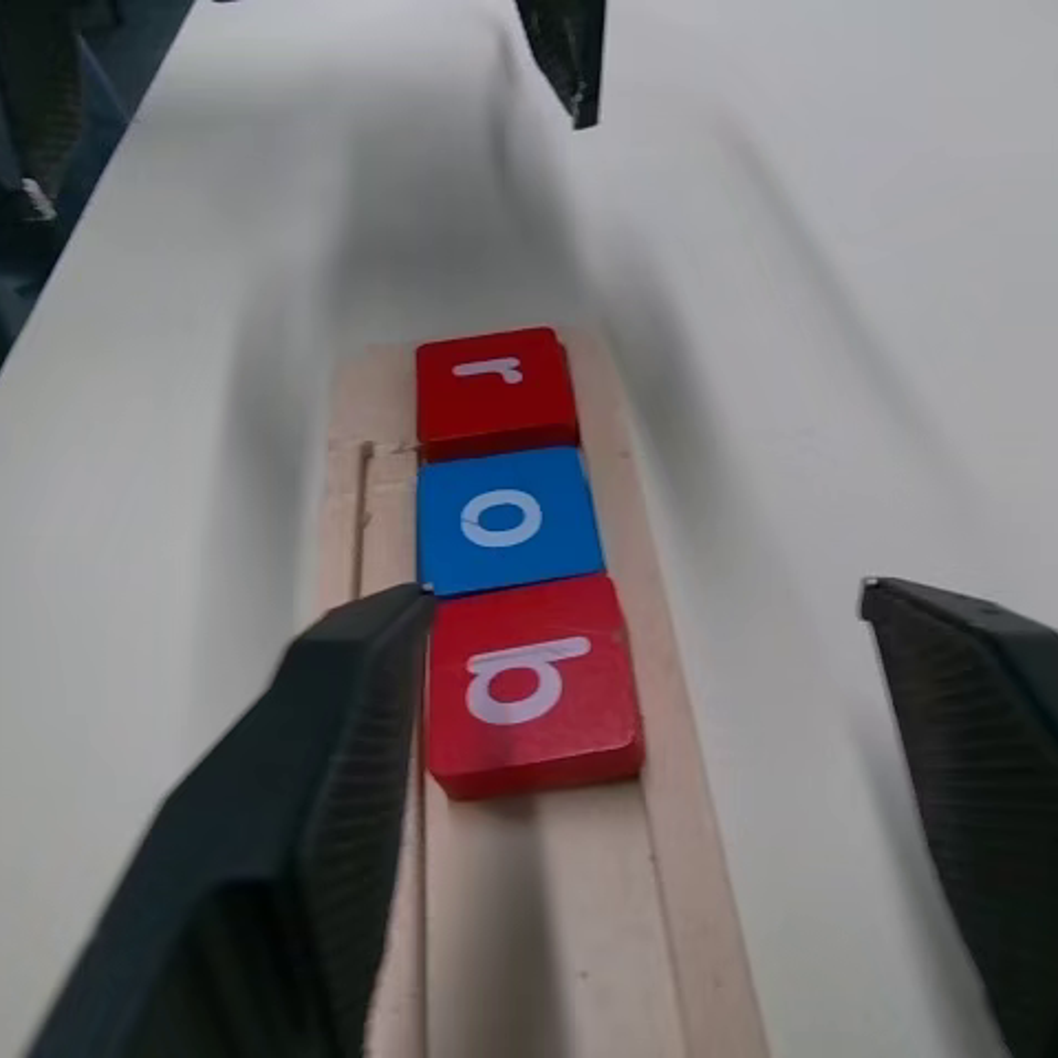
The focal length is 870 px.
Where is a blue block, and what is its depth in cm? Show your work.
Pixel: (503, 519)
Edge pixels: (419, 533), (591, 507)
Apparent span = √((591 − 419)² + (533 − 507)²) = 174 px
Actual span ≈ 3.1 cm
Depth = focal length × actual span / apparent span = 870 × 3.1 / 174 = 15.5 cm
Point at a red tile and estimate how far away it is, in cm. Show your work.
Pixel: (534, 706)
Edge pixels: (510, 590), (541, 788)
Apparent span = √((541 − 510)² + (788 − 590)²) = 200 px
Actual span ≈ 3.2 cm
Depth = focal length × actual span / apparent span = 870 × 3.2 / 200 = 13.9 cm
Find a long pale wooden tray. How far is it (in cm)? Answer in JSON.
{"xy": [563, 924], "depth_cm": 12.3}
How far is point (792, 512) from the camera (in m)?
0.175
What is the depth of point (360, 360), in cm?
20.3
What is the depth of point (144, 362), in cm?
21.6
